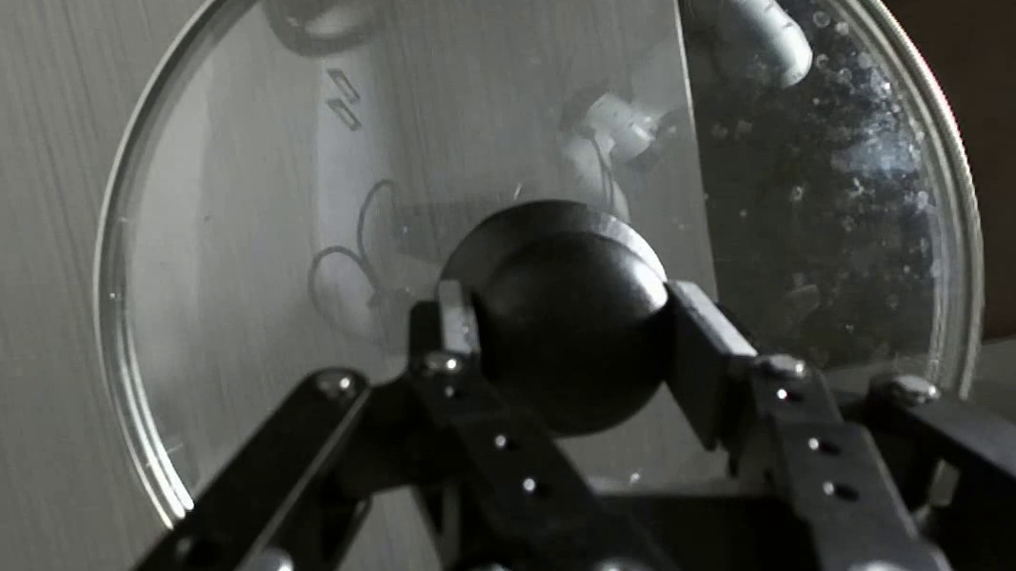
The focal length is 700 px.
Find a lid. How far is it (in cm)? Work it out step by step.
Pixel: (461, 59)
Endpoints: (101, 237), (943, 98)
Size in pixels = √((943 − 101)² + (237 − 98)²) = 853 px
Actual size ≈ 24.0 cm
Distance from the camera = focal length × actual size / size in pixels = 700 × 24.0 / 853 = 19.7 cm
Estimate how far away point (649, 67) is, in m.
0.214
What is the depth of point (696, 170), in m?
0.214
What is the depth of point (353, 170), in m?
0.217
